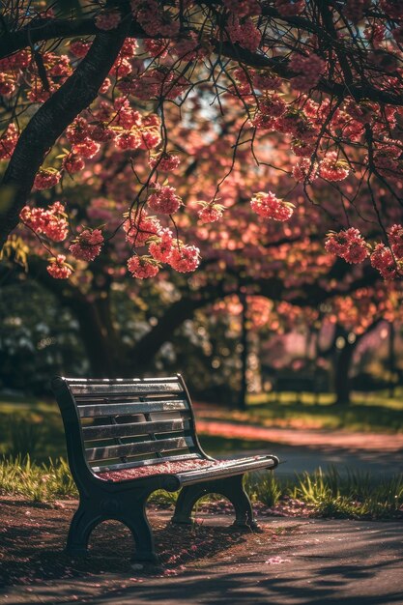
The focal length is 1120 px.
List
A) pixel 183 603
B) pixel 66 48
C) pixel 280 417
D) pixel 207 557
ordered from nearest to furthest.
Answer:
pixel 183 603 < pixel 207 557 < pixel 66 48 < pixel 280 417

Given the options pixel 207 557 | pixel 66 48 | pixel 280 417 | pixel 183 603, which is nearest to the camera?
pixel 183 603

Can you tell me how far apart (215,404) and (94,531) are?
2605 cm

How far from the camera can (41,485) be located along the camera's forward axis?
9.48 meters

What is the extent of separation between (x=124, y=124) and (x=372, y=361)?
47.1m

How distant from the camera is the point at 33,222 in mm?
8859

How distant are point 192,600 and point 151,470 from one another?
1724 millimetres

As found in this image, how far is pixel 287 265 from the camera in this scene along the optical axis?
1928 centimetres

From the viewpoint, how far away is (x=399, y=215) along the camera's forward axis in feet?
61.5

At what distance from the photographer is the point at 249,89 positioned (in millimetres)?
8664

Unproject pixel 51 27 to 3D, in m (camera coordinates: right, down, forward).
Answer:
(-0.99, -1.82, 7.39)

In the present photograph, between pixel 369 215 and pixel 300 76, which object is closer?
pixel 300 76

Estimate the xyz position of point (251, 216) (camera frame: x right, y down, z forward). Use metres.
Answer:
(0.85, -1.45, 18.89)

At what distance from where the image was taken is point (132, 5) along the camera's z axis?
655 cm

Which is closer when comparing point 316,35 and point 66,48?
point 316,35

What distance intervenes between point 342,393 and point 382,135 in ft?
82.4

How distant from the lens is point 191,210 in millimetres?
19188

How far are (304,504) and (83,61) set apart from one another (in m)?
4.48

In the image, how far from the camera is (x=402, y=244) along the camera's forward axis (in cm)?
804

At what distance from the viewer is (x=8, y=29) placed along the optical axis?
766 centimetres

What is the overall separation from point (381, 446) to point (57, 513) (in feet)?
30.7

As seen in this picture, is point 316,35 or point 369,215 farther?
point 369,215

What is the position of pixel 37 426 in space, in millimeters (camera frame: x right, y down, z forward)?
(-2354, 1780, 15984)
